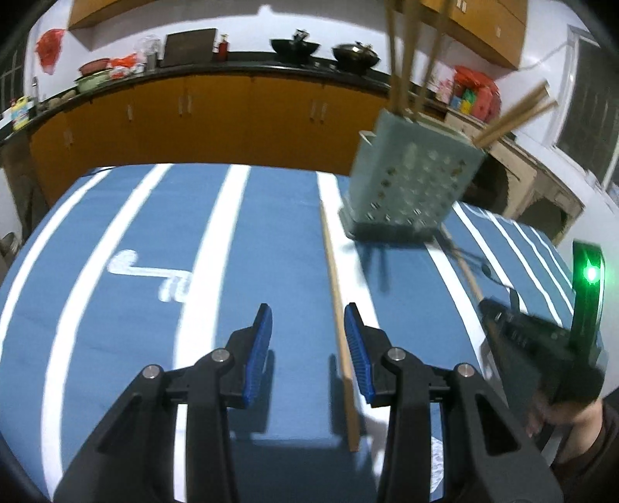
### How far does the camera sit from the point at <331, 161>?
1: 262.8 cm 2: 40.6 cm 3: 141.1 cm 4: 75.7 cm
3

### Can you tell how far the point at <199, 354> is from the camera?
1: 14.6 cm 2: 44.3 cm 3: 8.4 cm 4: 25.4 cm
1

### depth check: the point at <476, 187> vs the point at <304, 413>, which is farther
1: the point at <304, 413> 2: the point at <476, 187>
2

